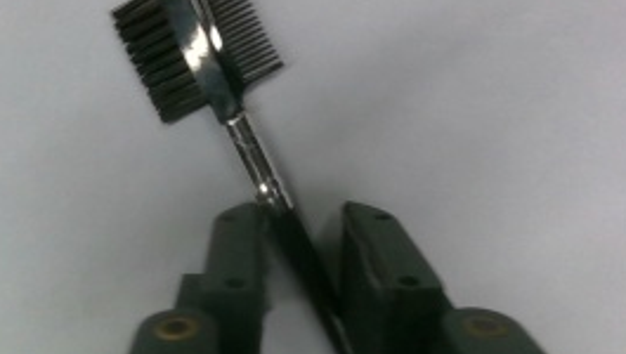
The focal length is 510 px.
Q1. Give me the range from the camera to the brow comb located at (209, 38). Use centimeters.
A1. It's about 9.4 cm away.

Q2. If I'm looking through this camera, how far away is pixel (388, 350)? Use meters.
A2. 0.072 m, roughly.

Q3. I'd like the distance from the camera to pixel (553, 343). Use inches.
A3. 4.6 in from the camera.

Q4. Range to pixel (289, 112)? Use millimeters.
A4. Roughly 100 mm.

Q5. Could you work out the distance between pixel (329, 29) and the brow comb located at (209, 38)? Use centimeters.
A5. Estimated: 2.3 cm.

